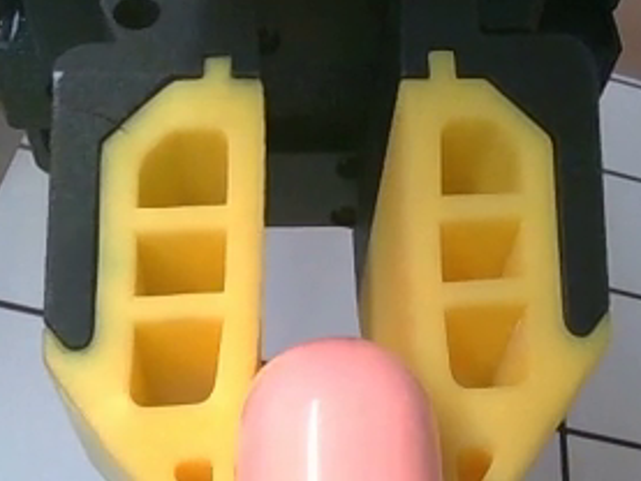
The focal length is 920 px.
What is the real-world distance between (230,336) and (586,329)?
43 mm

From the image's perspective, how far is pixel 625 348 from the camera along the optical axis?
491 mm

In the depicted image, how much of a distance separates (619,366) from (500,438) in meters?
0.401

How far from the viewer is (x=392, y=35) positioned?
128 millimetres

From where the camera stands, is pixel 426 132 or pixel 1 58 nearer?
pixel 426 132

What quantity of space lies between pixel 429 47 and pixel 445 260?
0.028 meters

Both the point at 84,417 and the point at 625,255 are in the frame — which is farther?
the point at 625,255

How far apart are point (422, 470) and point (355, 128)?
79mm

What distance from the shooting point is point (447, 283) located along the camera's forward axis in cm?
11.2

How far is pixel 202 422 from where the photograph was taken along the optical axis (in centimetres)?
10.4

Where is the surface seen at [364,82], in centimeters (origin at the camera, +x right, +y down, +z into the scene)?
(0.7, -2.5, 14.7)

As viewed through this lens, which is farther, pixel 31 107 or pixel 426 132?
pixel 31 107

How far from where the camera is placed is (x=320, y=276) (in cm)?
47.3

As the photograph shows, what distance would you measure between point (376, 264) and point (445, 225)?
0.022 meters

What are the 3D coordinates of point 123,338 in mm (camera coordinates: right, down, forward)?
(-23, 11, 106)

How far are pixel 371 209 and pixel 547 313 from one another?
0.045m

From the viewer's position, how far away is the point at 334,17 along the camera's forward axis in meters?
0.137

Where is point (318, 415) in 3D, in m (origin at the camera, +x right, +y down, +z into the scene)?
(0.000, 0.017, 0.088)

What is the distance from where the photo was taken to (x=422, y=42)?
120 millimetres

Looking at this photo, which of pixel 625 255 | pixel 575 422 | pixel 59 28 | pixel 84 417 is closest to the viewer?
pixel 84 417

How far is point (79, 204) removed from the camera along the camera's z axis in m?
0.109

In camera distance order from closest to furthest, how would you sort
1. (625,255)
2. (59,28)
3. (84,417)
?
(84,417) → (59,28) → (625,255)

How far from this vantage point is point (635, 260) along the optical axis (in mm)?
537
